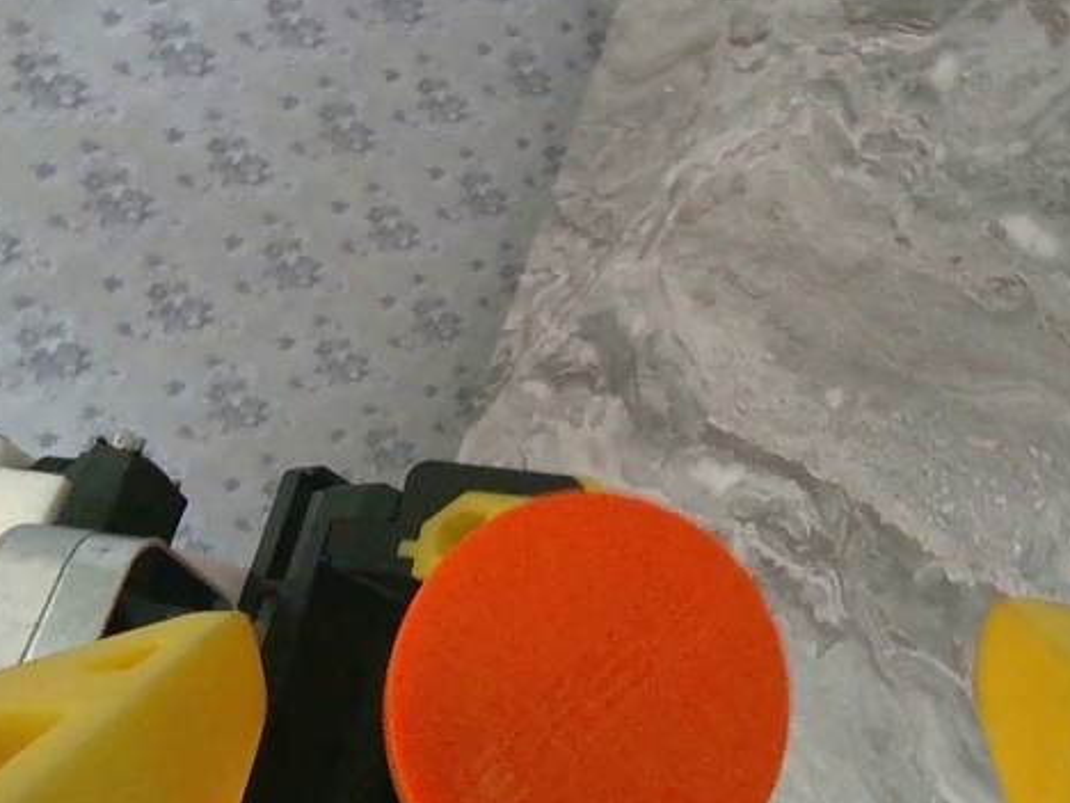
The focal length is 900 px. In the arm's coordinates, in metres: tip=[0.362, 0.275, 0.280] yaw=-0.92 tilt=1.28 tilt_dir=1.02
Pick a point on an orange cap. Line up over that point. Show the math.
Orange cap: pixel (588, 694)
Where the gripper would land: (738, 679)
Gap right in the image ≈ -0.011 m
Gap up in the image ≈ -0.002 m
Image right, in the arm's axes = (cos(yaw), sin(yaw)) = (cos(-0.92), sin(-0.92)) = (0.606, -0.796)
Image up, in the arm's axes = (-sin(yaw), cos(yaw)) = (0.796, 0.606)
Move = gap right × image right + gap up × image up = -0.011 × (0.606, -0.796) + (-0.002) × (0.796, 0.606) = (-0.008, 0.008) m
Target = tip + move = (0.362, 0.275) + (-0.008, 0.008) = (0.354, 0.283) m
Distance to move = √((-0.008)² + 0.008²) = 0.011 m
Lined up to begin with (within 0.02 m)? 0.011 < 0.02, so yes
